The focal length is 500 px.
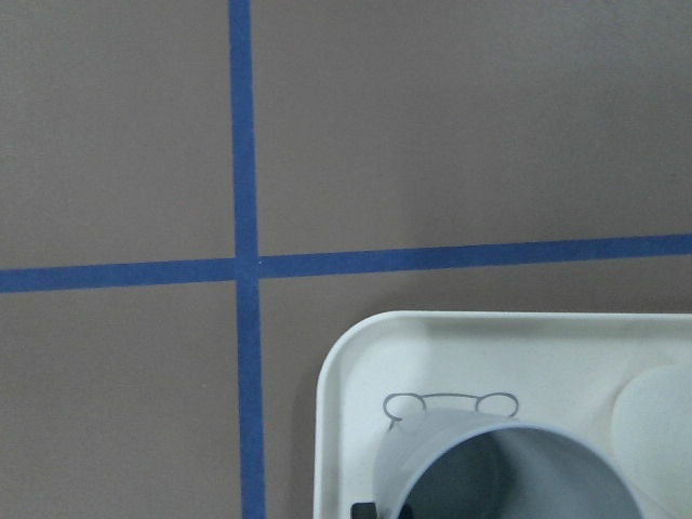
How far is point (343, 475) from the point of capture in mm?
213

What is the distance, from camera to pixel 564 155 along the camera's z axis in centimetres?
24.1

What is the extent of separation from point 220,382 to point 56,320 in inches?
2.94

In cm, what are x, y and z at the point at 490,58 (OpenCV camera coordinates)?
(6.9, -9.8, 24.3)

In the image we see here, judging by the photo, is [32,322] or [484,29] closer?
[32,322]

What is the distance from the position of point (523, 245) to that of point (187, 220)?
6.07 inches

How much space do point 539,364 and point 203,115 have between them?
189 millimetres

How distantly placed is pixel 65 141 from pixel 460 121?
18.0cm

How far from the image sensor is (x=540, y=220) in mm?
236

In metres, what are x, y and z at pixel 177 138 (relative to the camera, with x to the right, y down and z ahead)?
(-0.076, -0.056, 0.228)

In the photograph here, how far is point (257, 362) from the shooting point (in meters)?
0.219

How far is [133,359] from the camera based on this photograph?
0.216 meters

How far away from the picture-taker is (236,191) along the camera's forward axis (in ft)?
0.745

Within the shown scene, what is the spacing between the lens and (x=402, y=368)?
0.219m

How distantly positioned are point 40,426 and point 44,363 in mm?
26

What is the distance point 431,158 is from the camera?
0.236 m

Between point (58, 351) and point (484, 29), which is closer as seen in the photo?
point (58, 351)

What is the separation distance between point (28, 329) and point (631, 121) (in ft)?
0.962

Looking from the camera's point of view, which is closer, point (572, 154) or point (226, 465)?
point (226, 465)

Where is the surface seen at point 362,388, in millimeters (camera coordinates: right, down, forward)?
(7, 55, 218)

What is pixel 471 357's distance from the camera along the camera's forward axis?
22.2cm
